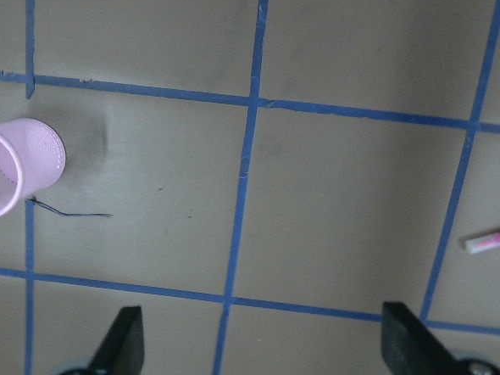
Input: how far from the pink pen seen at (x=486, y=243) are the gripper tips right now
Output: I estimate 40.6 centimetres.
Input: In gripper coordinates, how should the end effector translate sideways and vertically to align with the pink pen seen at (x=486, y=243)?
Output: Shift 28.1 centimetres right and 5.7 centimetres down.
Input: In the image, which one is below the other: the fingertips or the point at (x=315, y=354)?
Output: The point at (x=315, y=354) appears below the fingertips in the image.
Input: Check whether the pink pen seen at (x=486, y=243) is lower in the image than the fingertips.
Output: No.
